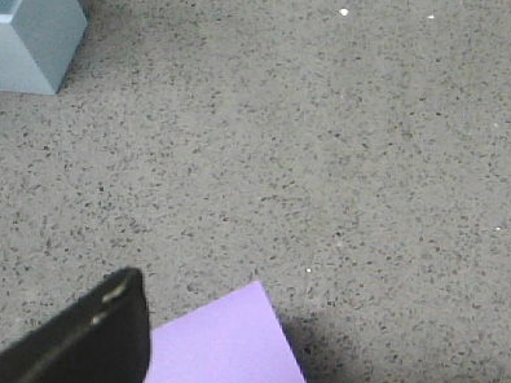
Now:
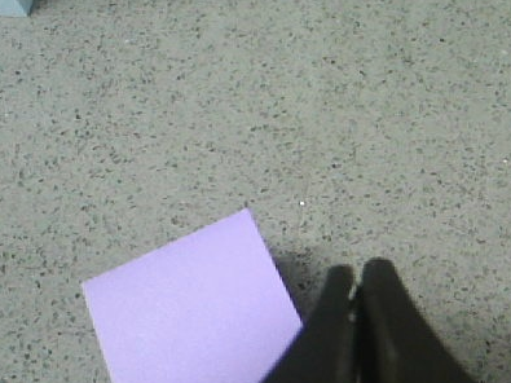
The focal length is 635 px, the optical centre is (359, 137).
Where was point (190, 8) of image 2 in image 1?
[206, 86]
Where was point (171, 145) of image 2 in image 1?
[187, 215]
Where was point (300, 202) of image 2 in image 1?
[307, 269]
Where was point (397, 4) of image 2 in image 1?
[397, 80]
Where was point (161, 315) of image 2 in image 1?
[180, 381]
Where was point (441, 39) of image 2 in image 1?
[438, 113]
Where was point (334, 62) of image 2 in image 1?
[338, 135]
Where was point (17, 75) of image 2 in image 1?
[46, 150]
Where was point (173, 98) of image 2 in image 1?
[190, 171]
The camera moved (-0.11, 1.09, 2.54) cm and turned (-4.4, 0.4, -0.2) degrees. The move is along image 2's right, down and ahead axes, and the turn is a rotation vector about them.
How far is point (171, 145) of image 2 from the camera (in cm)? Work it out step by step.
In image 1: (187, 215)
Lens distortion: small
Without the rotation = (187, 215) rotated by (4.4, -0.4, 0.2) degrees = (183, 165)
Disparity in y = 165 - 145 = 20 px
Pixels from centre = 165 - 137 = 28 px
Depth = (focal length * move down - pixels from centre * move ahead) / disparity = (635 * 1.09 - 28 * 2.54) / 20 = (692.15 - 71.12) / 20 = 621.03 / 20 = 31.1 cm
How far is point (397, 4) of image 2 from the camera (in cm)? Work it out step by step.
In image 1: (397, 80)
Lens distortion: small
Without the rotation = (397, 80) rotated by (4.4, -0.4, 0.2) degrees = (393, 31)
Disparity in y = 31 - 4 = 27 px
Pixels from centre = 31 - 137 = -106 px
Depth = (focal length * move down - pixels from centre * move ahead) / disparity = (635 * 1.09 - (-106) * 2.54) / 27 = (692.15 - (-269.24)) / 27 = 961.39 / 27 = 35.6 cm
